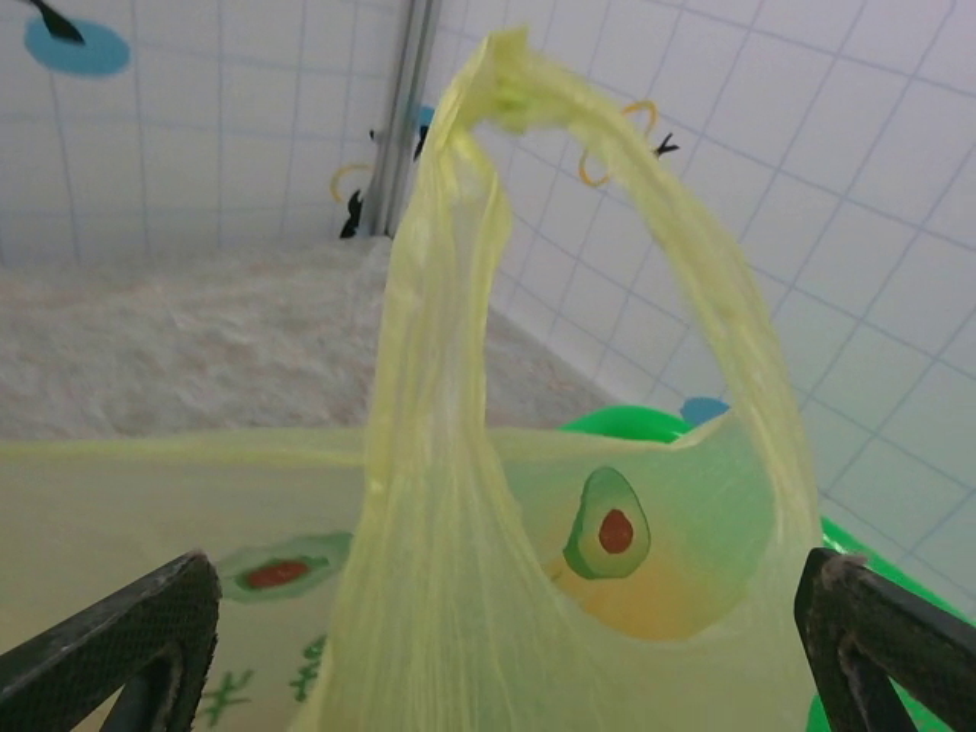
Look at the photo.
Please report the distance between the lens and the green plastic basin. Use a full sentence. The camera is separated from the green plastic basin by 450 mm.
